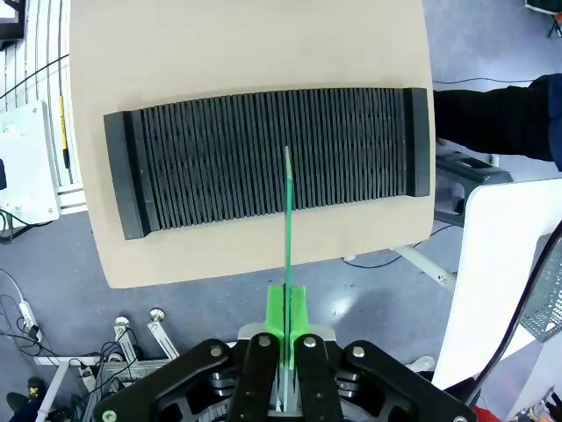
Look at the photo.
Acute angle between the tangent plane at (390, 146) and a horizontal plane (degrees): 2
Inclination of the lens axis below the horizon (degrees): 70
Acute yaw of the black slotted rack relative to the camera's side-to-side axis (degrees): 5
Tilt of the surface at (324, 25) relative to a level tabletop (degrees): 0
